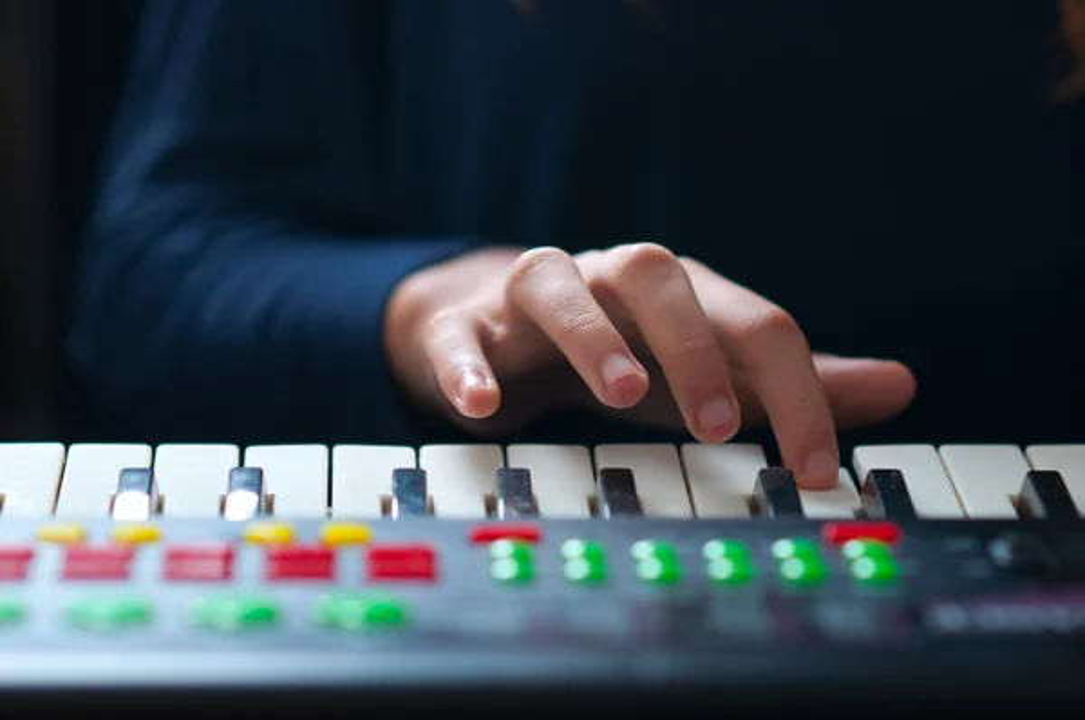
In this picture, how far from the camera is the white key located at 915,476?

approximately 21.9 in

